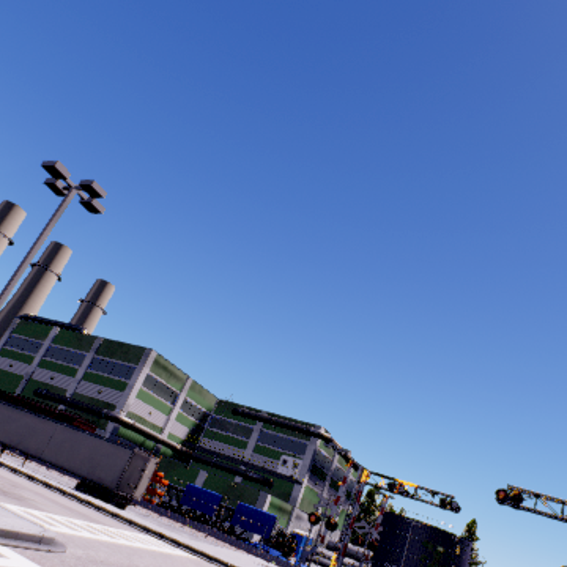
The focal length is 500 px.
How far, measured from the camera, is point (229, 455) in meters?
60.9

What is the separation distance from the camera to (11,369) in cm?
6473

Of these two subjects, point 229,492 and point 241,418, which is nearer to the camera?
point 229,492

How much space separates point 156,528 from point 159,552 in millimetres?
6890

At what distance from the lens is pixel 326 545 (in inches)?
2602

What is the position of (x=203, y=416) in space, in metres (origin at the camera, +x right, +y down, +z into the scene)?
(-10.66, 18.64, 67.71)

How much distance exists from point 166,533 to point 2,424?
65.9 ft

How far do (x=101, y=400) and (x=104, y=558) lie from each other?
45.2m

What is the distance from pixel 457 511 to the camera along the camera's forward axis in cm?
3636

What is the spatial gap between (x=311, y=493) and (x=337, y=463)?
8.22 metres

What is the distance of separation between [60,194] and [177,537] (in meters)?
17.8

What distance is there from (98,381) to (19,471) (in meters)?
28.7

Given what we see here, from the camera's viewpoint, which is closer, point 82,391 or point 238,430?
point 82,391

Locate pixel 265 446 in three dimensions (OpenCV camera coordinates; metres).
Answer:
(-2.21, 21.41, 63.38)

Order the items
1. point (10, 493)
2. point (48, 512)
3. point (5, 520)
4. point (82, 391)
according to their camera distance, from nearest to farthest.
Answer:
point (5, 520) < point (48, 512) < point (10, 493) < point (82, 391)

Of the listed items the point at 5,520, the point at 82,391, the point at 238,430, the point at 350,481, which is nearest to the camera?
the point at 5,520

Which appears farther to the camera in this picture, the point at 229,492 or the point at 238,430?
the point at 238,430

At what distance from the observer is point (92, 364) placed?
2371 inches

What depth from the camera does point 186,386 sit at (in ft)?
208

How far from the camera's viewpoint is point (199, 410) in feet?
219

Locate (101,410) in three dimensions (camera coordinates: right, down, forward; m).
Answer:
(-19.21, 13.95, 53.54)

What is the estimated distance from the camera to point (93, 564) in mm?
12872

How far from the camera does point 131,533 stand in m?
22.5
